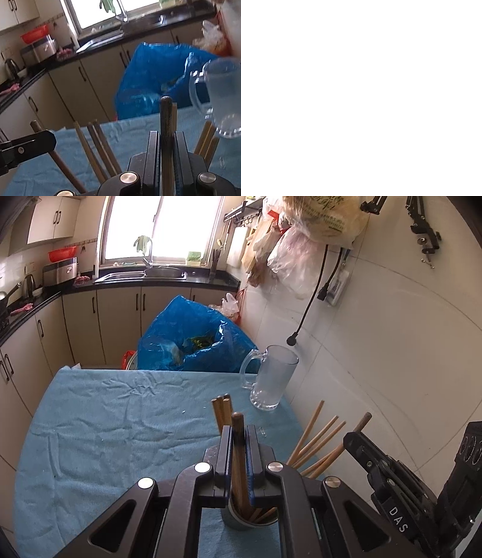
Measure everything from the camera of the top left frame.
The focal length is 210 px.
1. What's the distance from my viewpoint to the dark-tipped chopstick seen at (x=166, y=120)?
0.108 m
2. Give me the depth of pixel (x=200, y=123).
0.460 m
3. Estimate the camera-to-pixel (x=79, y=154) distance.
0.548 m
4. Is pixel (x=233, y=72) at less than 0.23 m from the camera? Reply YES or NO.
NO
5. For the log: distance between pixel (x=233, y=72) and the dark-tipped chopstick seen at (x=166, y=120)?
0.271 m
